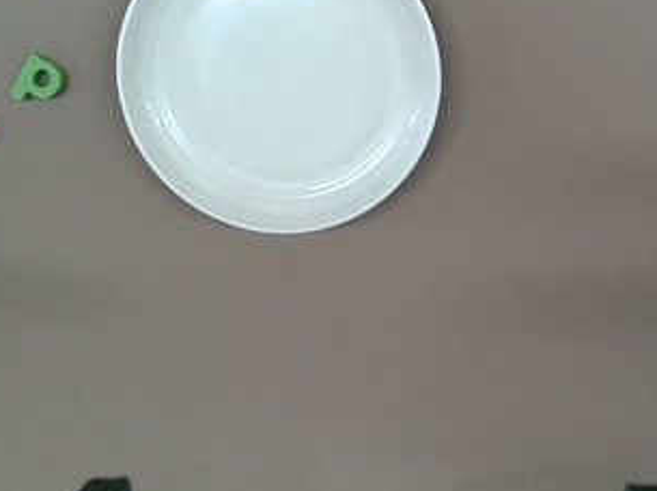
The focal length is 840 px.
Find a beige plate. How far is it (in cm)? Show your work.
Pixel: (278, 72)
Opposite edges: (115, 73), (442, 73)
Apparent size = 442 - 115 = 327 px
Actual size ≈ 20.1 cm
Distance = focal length × actual size / apparent size = 840 × 20.1 / 327 = 51.6 cm
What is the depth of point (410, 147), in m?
0.538
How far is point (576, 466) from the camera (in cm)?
62.4
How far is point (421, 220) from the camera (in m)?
0.569
